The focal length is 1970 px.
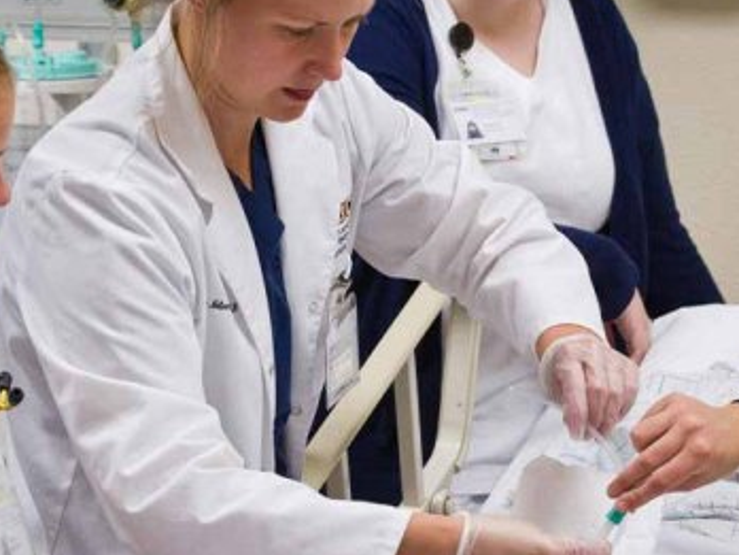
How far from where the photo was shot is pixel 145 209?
198 centimetres

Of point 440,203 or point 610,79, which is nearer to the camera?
point 440,203

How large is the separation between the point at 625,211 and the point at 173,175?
62.6 inches

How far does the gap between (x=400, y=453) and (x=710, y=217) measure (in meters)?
1.66

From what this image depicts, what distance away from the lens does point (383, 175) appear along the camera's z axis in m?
2.47

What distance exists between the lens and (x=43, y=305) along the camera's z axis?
1.95 meters

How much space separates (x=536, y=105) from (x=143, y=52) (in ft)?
4.48

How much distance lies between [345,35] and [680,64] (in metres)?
2.29

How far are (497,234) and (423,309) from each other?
31cm

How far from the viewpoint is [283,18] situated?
78.5 inches

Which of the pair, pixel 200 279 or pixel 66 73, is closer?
pixel 200 279

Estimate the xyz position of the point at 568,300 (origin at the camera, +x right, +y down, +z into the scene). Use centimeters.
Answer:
(25, 3, 244)

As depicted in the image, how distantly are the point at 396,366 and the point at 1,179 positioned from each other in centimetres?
92

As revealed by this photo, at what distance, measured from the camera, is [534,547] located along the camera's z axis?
1.89 metres

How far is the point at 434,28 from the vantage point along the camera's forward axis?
3.31m

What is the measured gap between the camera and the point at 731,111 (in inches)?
166

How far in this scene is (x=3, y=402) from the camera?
179cm

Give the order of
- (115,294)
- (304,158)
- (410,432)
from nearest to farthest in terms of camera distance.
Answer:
(115,294) < (304,158) < (410,432)

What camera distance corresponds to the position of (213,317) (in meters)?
2.08

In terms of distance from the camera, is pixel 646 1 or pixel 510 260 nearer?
pixel 510 260

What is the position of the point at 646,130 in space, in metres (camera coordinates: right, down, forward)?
(0.50, -0.27, 3.56)

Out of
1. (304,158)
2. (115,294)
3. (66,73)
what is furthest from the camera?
(66,73)

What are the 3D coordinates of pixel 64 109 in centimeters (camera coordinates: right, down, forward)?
(-64, -35, 415)
